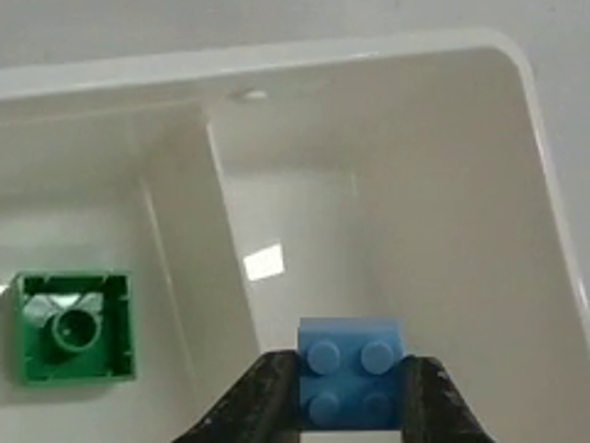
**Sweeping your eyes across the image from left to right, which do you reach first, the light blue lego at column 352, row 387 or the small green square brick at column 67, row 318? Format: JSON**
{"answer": "the small green square brick"}

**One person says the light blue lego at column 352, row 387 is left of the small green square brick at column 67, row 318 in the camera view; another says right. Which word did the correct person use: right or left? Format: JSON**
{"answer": "right"}

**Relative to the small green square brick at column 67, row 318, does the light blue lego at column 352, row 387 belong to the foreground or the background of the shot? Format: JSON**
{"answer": "the foreground"}

